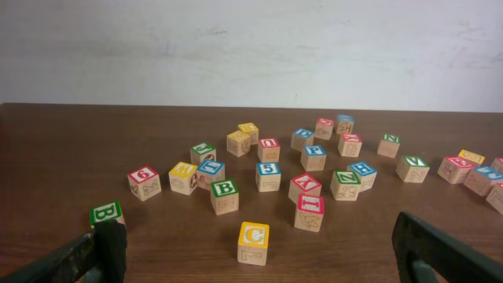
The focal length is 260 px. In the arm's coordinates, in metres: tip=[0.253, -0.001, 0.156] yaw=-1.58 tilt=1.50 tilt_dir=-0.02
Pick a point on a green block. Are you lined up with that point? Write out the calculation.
Green block: pixel (224, 187)
Spot straight below the gripper: below the image
Offset right in the image ≈ -0.028 m
Offset up in the image ≈ 0.188 m
Image right, in the arm's axes = (cos(yaw), sin(yaw)) = (cos(-1.58), sin(-1.58)) = (-0.009, -1.000)
Image up, in the arm's axes = (-sin(yaw), cos(yaw)) = (1.000, -0.009)
Move = offset right × image right + offset up × image up = -0.028 × (-0.009, -1.000) + 0.188 × (1.000, -0.009) = (0.188, 0.026) m
Goal = tip + move = (0.253, -0.001) + (0.188, 0.026) = (0.441, 0.025) m
Distance to move = √(0.188² + 0.026²) = 0.190 m
Lined up (within 0.02 m)? 0.190 ≥ 0.02, so no
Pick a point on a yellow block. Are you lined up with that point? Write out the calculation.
Yellow block: pixel (254, 234)
Spot straight below the gripper: below the image
Offset right in the image ≈ 0.009 m
Offset up in the image ≈ 0.116 m
Image right, in the arm's axes = (cos(yaw), sin(yaw)) = (cos(-1.58), sin(-1.58)) = (-0.009, -1.000)
Image up, in the arm's axes = (-sin(yaw), cos(yaw)) = (1.000, -0.009)
Move = offset right × image right + offset up × image up = 0.009 × (-0.009, -1.000) + 0.116 × (1.000, -0.009) = (0.116, -0.010) m
Goal = tip + move = (0.253, -0.001) + (0.116, -0.010) = (0.369, -0.011) m
Distance to move = √(0.116² + (-0.010)²) = 0.116 m
Lined up (within 0.02 m)? 0.116 ≥ 0.02, so no
